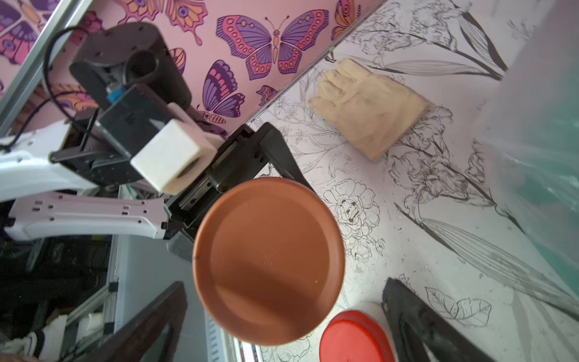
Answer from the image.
To fill a windowsill from end to end, which would you need a smaller number of, the beige glove or the brown lid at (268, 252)?
the beige glove
If a lidar swept both from the same distance, which of the brown lid or the beige glove would it hit with more beams?
the beige glove
If the photo were rotated 90 degrees clockwise, would the brown lid appear below or above the beige glove?
above
If I drag the beige glove straight away from the brown lid, which way does it move in the image, right or left?
right
